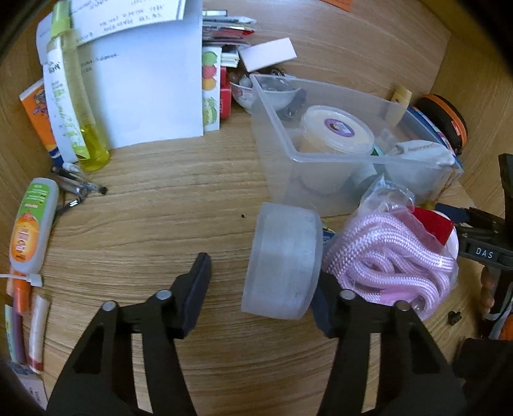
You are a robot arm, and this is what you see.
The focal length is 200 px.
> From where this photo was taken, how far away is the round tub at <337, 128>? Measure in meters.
0.146 m
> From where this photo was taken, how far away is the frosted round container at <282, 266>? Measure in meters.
0.079 m
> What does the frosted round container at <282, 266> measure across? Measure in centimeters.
3.1 cm
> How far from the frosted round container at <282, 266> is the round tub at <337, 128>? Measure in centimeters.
12.6 cm
